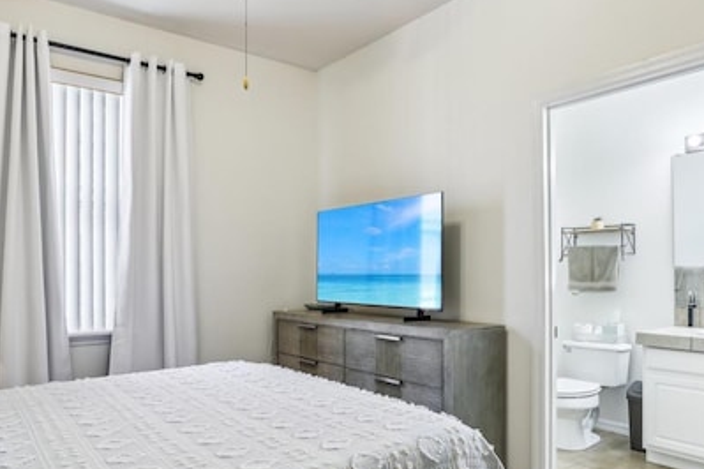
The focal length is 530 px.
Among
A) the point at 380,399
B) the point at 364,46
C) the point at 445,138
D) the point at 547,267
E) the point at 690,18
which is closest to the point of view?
the point at 380,399

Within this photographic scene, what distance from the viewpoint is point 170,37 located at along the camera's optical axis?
3.57 metres

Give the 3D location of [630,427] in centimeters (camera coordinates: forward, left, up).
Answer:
(380, -193, -136)

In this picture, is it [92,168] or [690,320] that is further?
[690,320]

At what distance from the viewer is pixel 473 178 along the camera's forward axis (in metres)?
3.14

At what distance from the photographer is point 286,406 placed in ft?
6.04

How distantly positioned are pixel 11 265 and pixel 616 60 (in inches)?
124

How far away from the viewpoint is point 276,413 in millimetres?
1751

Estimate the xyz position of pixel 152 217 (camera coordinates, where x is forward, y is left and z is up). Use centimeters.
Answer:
(328, 127, 10)

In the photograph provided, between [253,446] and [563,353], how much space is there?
3.52 metres

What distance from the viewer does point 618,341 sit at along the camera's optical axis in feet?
13.6

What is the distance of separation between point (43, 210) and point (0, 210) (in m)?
0.21

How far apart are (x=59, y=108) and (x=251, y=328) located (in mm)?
1893

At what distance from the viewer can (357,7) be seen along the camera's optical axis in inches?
132

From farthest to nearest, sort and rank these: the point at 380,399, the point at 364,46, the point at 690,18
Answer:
1. the point at 364,46
2. the point at 690,18
3. the point at 380,399

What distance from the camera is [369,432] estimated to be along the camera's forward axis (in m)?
1.54

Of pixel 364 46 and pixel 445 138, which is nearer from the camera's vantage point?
pixel 445 138

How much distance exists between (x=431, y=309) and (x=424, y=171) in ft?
3.07

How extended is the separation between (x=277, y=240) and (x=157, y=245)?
3.19ft

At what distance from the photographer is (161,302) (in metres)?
3.27

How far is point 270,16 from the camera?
3407mm

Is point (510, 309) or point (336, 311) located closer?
point (510, 309)

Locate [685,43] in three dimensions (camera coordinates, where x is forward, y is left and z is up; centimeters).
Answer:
(235, -133, 76)
